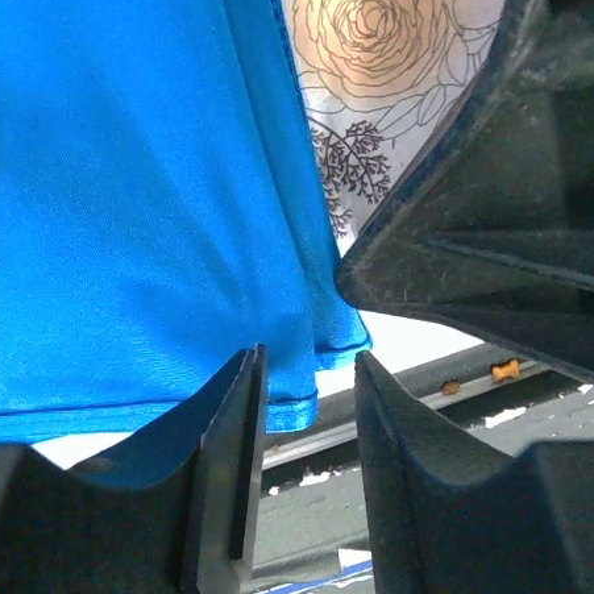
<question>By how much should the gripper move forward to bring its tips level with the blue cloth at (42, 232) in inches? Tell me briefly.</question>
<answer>0.9 inches more.</answer>
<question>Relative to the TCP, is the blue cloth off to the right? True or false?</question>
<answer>False</answer>
